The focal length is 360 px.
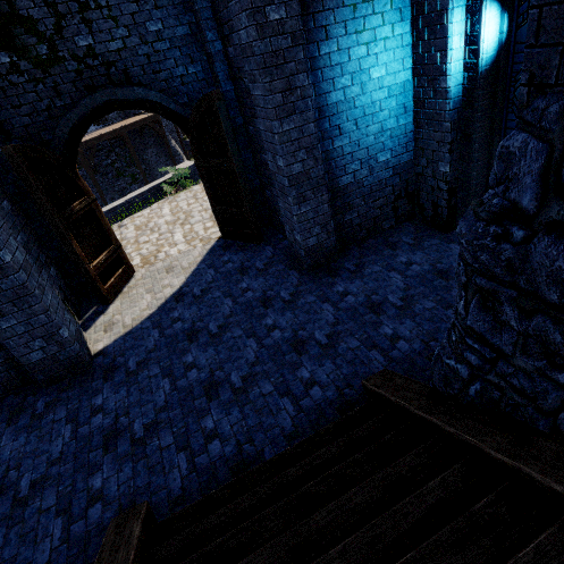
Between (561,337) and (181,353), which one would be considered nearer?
(561,337)

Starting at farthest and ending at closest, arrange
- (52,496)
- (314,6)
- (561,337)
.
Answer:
(314,6) → (52,496) → (561,337)

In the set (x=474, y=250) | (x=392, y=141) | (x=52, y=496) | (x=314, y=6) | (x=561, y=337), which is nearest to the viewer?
(x=561, y=337)

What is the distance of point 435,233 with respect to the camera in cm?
778

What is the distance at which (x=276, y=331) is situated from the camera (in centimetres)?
632

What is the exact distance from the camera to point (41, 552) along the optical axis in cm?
419

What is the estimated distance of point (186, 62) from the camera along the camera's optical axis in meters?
8.08

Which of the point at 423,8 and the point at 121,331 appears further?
the point at 121,331

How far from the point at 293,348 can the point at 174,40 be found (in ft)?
22.6

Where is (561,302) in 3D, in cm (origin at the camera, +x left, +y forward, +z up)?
(-162, 201, -12)

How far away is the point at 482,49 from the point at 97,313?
8.84 meters

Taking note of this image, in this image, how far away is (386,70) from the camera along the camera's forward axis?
22.0 ft

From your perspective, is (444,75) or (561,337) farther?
(444,75)

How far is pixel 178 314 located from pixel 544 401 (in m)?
6.42

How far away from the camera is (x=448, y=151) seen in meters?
6.72

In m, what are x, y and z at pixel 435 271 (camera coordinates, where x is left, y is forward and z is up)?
(-2.89, 6.66, 0.18)

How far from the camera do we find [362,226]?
8.04 m

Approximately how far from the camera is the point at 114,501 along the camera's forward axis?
14.7 feet

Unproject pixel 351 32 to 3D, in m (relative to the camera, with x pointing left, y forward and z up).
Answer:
(-1.19, 6.17, 4.24)

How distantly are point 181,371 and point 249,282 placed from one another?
2.53 metres

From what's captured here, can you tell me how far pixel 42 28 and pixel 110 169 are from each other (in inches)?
883

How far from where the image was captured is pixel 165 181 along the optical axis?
17.3 metres

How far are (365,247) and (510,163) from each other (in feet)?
19.1
